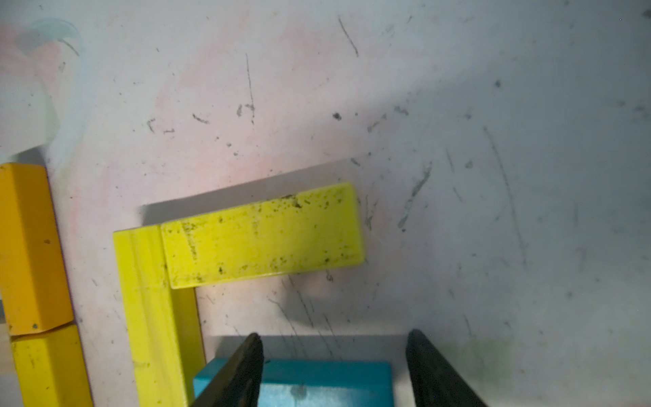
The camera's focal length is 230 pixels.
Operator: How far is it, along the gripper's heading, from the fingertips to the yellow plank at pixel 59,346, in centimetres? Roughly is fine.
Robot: 2
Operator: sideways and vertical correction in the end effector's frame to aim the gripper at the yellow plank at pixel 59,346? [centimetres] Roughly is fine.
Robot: 16 left, 4 down
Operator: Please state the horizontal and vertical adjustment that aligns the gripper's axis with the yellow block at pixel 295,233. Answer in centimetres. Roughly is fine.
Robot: 1 left, 4 up
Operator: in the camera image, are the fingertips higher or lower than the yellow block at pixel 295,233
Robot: Lower
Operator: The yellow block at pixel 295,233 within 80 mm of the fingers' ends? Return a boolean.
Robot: True
